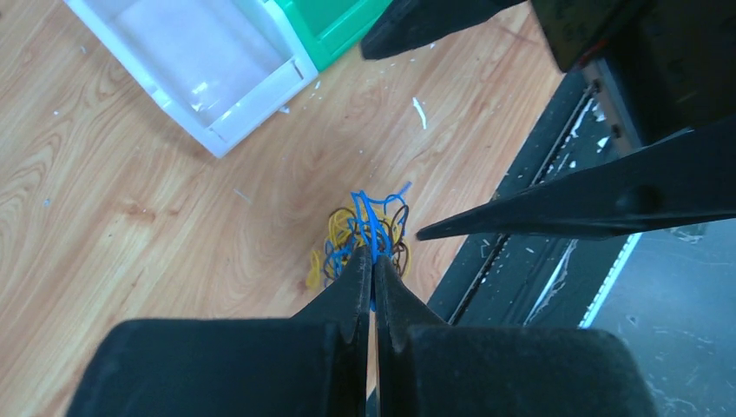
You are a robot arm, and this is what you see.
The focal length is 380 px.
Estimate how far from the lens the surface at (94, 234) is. Somewhere near 13.6 inches.
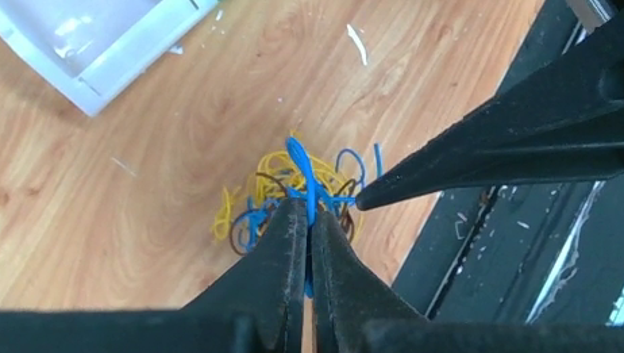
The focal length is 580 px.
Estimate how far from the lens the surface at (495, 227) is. Somewhere near 17.4 inches.
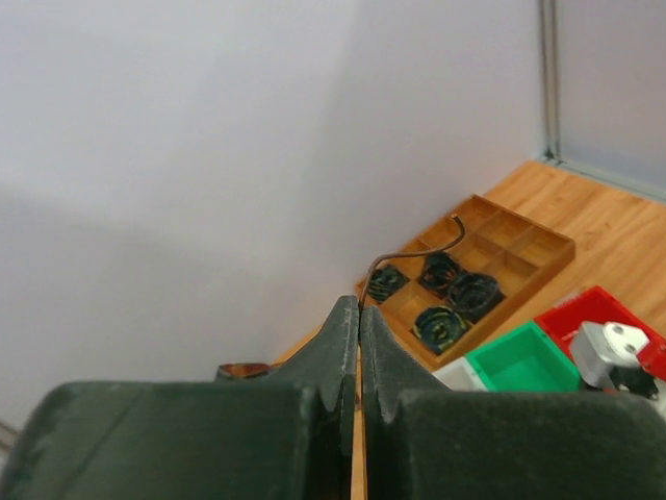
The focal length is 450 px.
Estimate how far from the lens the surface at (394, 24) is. Somewhere near 29.1 inches.
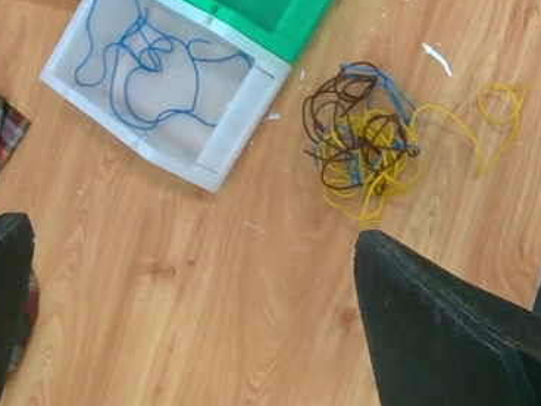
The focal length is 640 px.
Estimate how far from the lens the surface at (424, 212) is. Somewhere near 19.2 inches.
